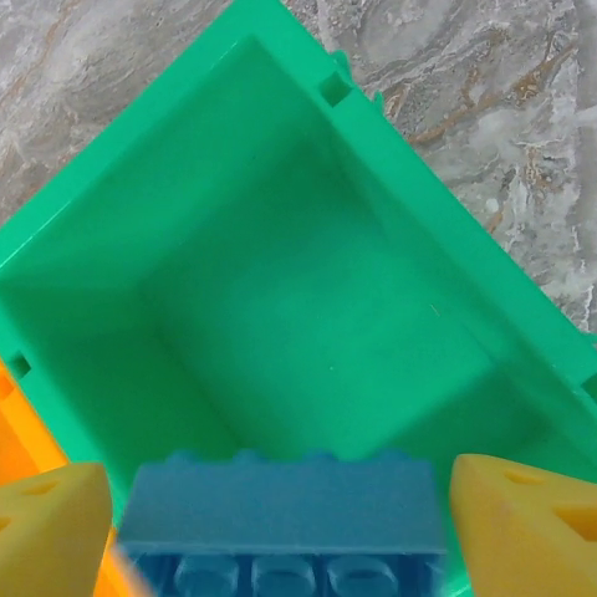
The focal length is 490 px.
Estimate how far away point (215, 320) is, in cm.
20.2
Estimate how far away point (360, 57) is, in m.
0.19
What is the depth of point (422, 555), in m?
0.08
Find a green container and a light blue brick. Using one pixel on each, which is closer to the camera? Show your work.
Green container: at (286, 286), depth ≈ 19.5 cm
Light blue brick: at (284, 505), depth ≈ 8.7 cm
Comparison: 8.7 < 19.5
Answer: light blue brick
